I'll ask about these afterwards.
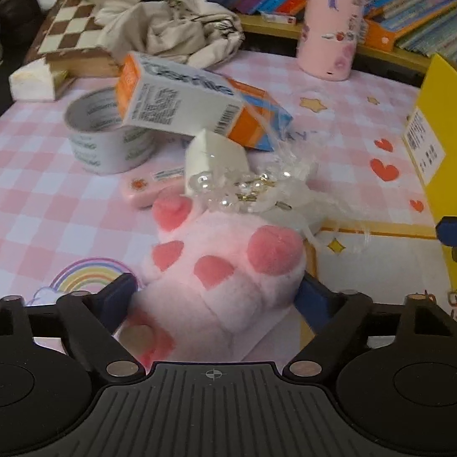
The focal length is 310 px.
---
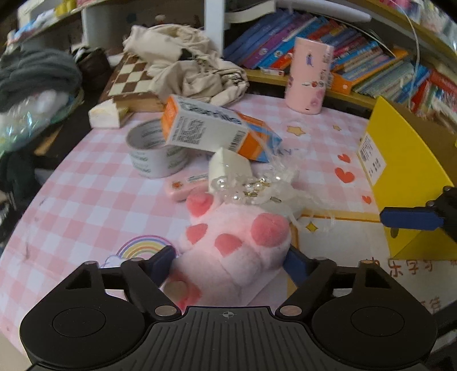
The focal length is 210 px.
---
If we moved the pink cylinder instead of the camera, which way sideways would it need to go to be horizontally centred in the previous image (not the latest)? left
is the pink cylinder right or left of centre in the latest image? right
